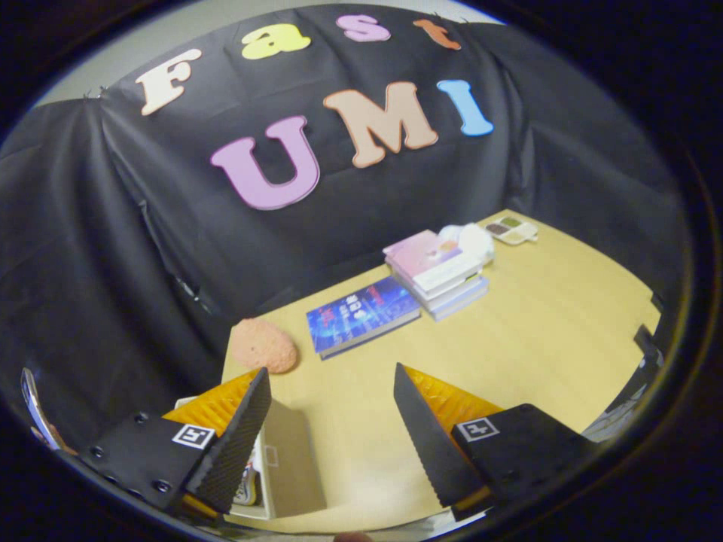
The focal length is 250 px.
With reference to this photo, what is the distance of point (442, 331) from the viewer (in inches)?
20.09

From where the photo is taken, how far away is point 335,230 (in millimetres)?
823

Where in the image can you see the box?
(289, 467)

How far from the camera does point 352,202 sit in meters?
0.789

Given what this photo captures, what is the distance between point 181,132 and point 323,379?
3.093 feet

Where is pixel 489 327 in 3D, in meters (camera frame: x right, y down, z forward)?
(0.283, 0.137, 0.474)

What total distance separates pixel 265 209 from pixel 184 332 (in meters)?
0.532

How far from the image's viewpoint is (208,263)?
718 millimetres

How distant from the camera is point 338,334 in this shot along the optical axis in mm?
545

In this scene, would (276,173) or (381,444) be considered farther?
(276,173)

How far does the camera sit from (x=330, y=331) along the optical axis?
22.15 inches

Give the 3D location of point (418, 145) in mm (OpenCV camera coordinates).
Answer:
(210, -498, 741)

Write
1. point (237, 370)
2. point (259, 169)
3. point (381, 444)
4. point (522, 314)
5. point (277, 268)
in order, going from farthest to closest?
point (277, 268)
point (259, 169)
point (237, 370)
point (522, 314)
point (381, 444)

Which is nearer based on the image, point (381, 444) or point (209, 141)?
point (381, 444)

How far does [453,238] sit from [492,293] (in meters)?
0.211

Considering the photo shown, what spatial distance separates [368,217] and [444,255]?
1.089 feet

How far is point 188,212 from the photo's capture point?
649mm

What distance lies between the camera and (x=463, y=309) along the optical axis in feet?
1.803
